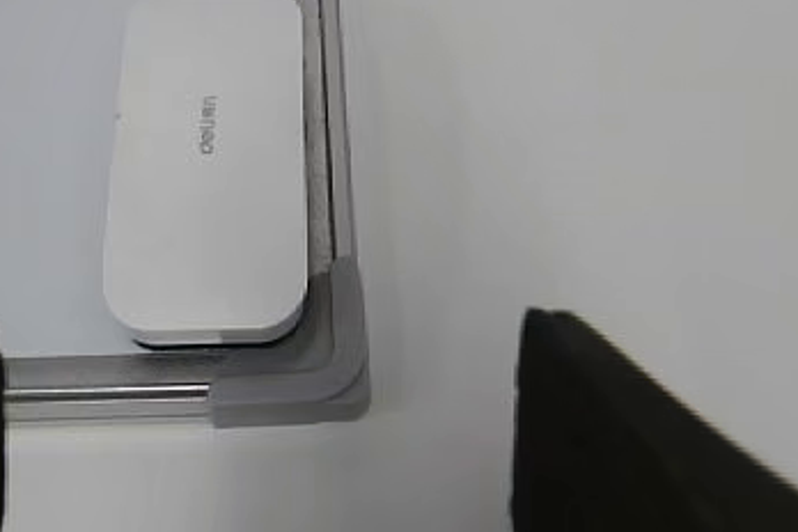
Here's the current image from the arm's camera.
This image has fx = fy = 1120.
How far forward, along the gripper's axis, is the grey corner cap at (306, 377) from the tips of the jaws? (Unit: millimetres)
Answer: 171 mm.
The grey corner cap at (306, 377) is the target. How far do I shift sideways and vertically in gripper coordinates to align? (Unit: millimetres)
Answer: Right 18 mm / down 119 mm.
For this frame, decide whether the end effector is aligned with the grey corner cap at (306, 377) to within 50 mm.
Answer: No.
